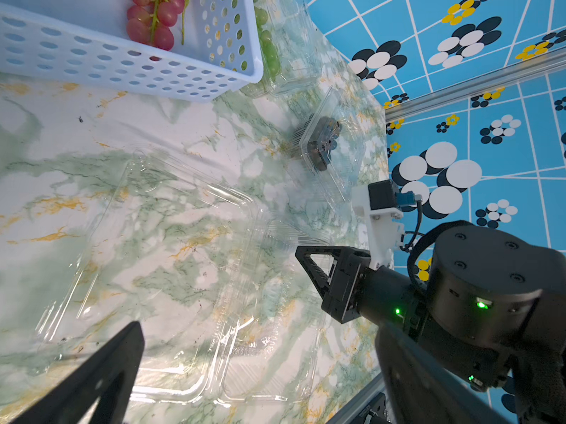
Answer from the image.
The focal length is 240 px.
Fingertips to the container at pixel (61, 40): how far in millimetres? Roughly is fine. 182 mm
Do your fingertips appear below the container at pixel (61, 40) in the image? yes
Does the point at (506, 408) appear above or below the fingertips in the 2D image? below
